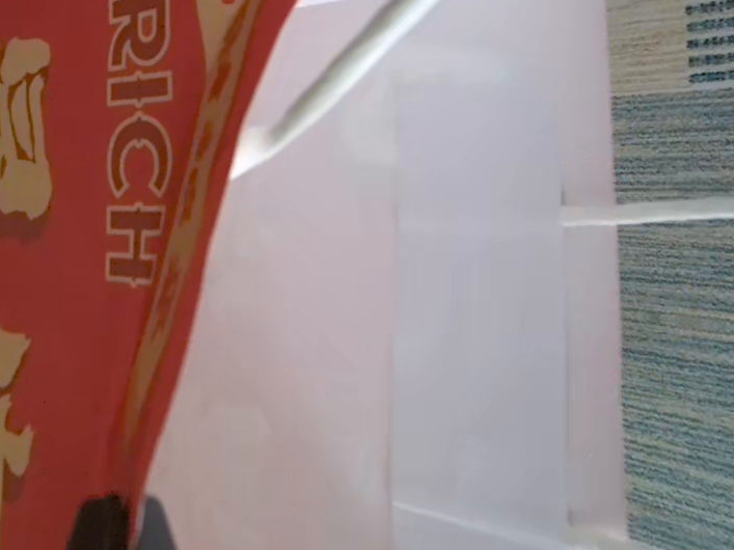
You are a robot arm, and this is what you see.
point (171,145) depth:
4.3in
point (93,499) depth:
3.4in
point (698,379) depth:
31.6in
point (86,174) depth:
4.7in
